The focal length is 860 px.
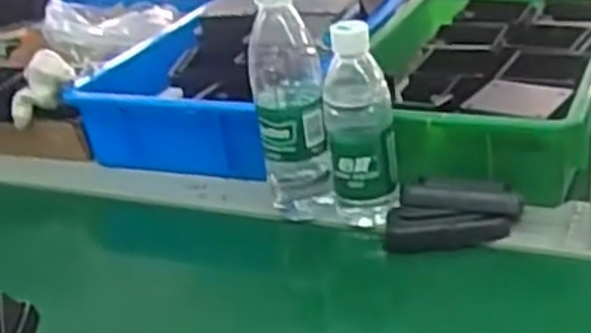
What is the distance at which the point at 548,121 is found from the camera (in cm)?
76.2

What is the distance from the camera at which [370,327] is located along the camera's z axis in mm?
862

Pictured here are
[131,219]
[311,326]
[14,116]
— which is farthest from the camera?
[131,219]

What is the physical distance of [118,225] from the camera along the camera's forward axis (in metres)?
1.164

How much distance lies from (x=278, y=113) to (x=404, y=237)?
0.161 m

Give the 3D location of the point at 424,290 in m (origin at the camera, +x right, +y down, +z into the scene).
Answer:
(0.125, 0.120, 0.826)

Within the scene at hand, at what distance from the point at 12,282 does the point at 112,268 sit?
26.7cm

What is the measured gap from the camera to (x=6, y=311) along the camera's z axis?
0.573 meters

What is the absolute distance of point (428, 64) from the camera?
96.1cm

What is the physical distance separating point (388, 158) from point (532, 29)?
338 mm

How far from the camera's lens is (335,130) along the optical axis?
0.772m

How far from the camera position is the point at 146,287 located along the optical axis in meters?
1.209

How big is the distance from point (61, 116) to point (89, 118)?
6.6 centimetres

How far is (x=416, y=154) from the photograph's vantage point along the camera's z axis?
2.623 feet

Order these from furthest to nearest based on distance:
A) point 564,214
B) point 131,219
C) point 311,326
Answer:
point 131,219, point 311,326, point 564,214

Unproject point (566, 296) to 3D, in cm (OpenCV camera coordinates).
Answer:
(26.1, 12.5, 81.1)

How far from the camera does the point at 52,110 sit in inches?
40.02

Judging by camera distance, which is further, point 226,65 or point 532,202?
point 226,65

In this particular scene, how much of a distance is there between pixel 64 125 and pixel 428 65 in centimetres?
43.3

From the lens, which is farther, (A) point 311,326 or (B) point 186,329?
(B) point 186,329

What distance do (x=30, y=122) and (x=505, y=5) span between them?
0.593 m

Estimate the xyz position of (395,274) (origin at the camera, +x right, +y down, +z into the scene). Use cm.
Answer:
(9.6, 10.4, 81.8)

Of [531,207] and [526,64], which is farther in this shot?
[526,64]
